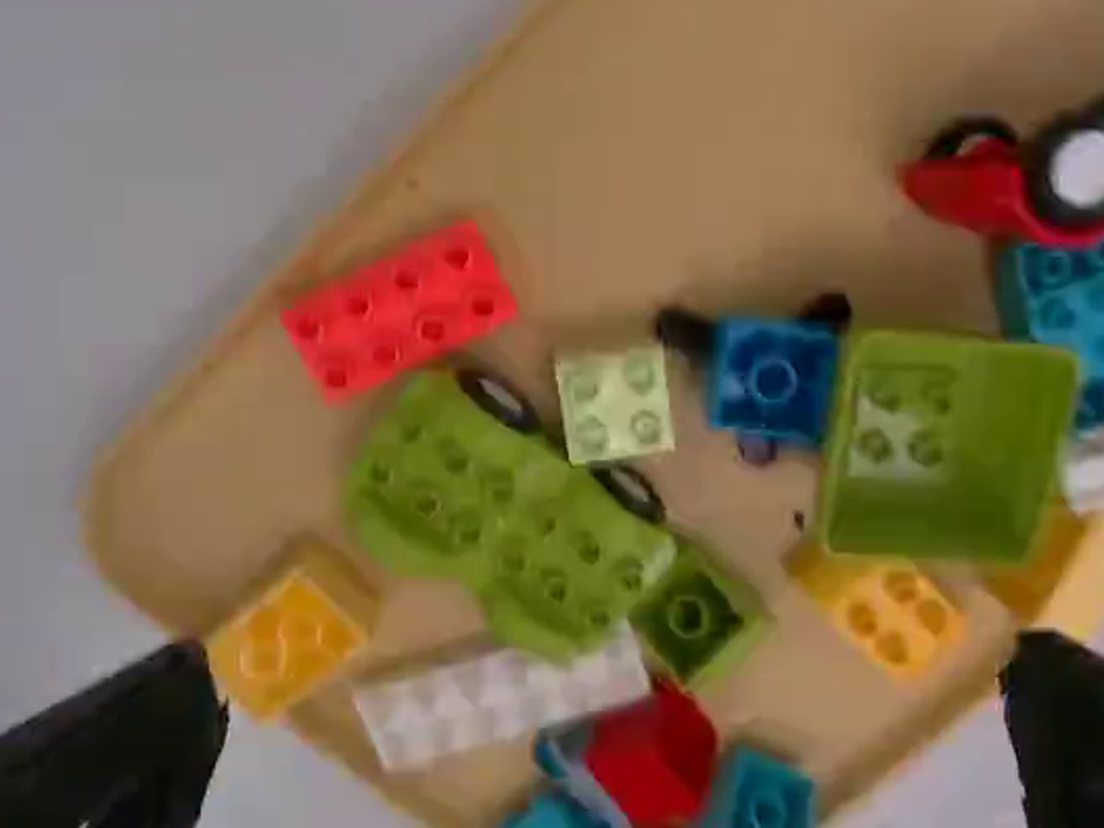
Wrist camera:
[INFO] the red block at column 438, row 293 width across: 3.2 cm
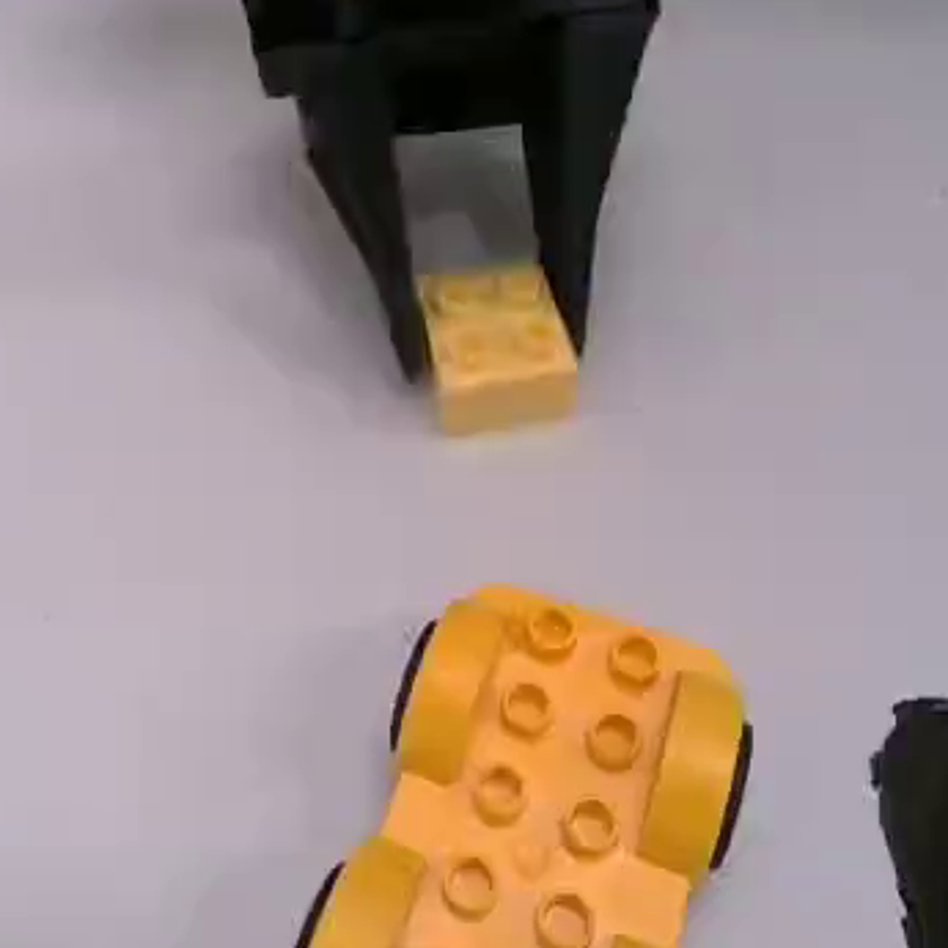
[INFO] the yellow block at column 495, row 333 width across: 3.2 cm
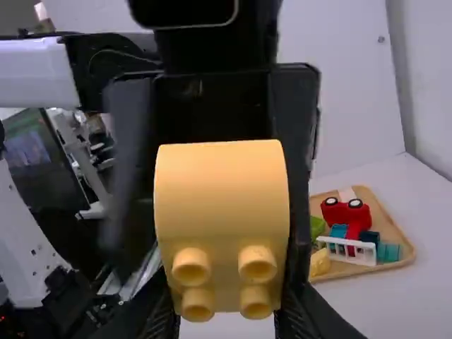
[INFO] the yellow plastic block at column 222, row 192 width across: 3.1 cm
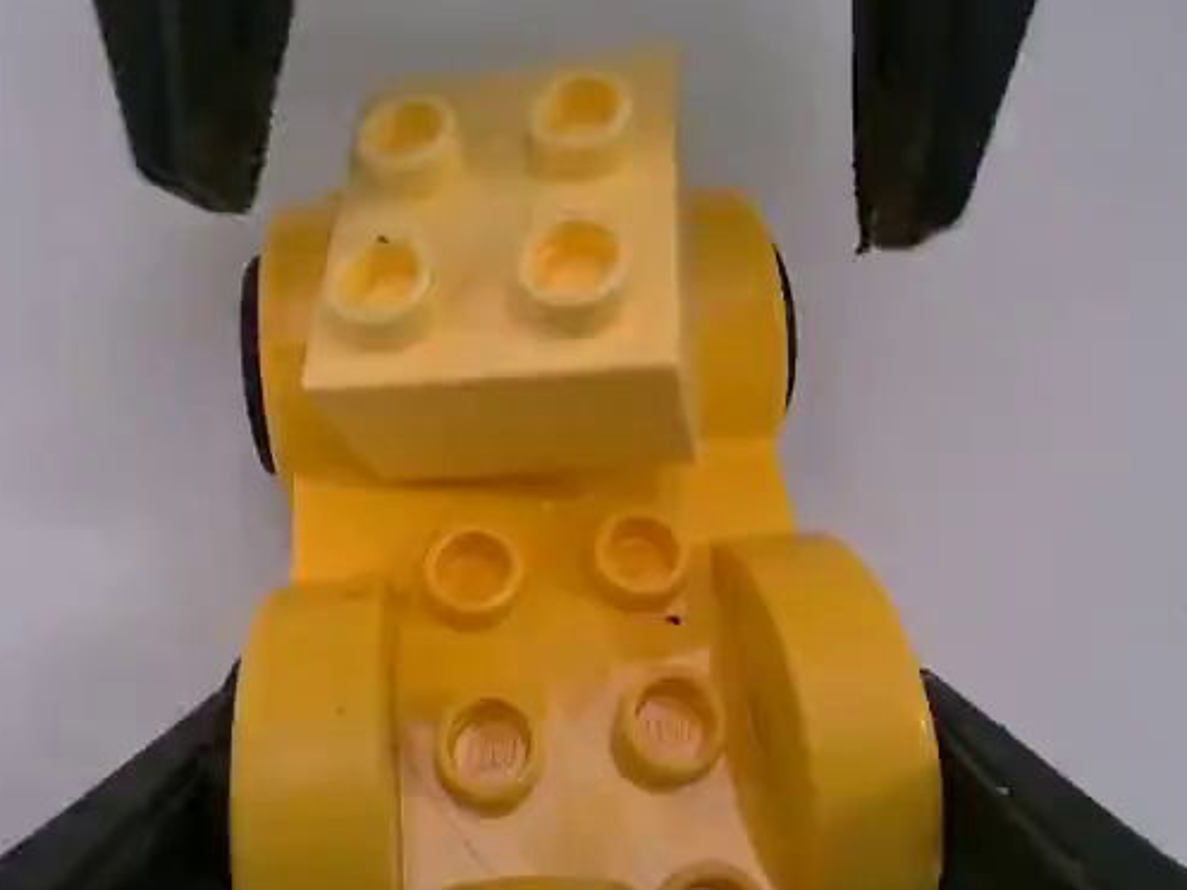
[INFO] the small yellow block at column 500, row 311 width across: 3.0 cm
